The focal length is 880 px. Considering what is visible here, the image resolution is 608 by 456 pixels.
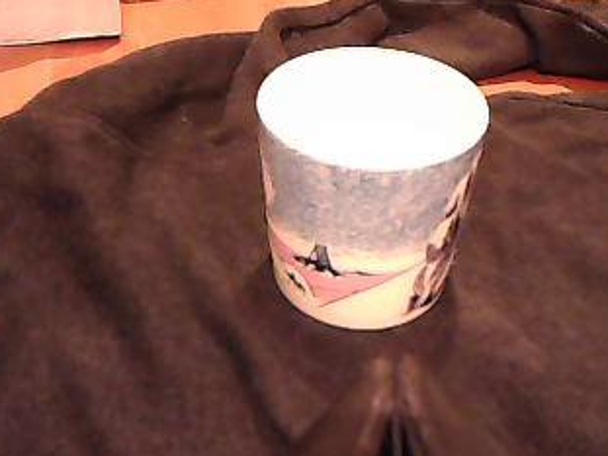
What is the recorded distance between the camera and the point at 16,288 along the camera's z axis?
331 millimetres

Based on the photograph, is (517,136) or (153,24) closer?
(517,136)

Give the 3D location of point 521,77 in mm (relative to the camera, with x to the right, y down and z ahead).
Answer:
(123, -86, 492)

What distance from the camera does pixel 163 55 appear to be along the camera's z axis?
0.423m

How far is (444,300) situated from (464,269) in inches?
0.91

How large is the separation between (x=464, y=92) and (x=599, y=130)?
5.89 inches

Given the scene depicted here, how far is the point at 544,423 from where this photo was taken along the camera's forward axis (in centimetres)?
29.5

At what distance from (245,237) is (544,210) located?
0.133 metres

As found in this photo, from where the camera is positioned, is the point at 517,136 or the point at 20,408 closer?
the point at 20,408

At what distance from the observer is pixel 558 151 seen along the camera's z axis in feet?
1.387

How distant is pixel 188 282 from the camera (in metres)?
0.337

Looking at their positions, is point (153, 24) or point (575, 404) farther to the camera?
point (153, 24)

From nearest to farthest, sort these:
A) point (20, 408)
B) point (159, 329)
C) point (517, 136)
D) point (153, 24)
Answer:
1. point (20, 408)
2. point (159, 329)
3. point (517, 136)
4. point (153, 24)

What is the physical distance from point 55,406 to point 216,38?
0.718 ft

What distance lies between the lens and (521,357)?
1.036 ft

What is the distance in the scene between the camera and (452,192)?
298 mm

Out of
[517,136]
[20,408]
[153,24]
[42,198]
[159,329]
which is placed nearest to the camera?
[20,408]

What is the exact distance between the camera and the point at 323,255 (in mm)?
308

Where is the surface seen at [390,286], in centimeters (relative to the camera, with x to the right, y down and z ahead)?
(3.1, 2.1, 31.4)

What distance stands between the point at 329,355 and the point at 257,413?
36 millimetres

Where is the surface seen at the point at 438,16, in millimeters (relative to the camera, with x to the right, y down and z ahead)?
(77, -122, 499)

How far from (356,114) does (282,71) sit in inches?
1.50

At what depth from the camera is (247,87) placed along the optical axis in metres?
0.429
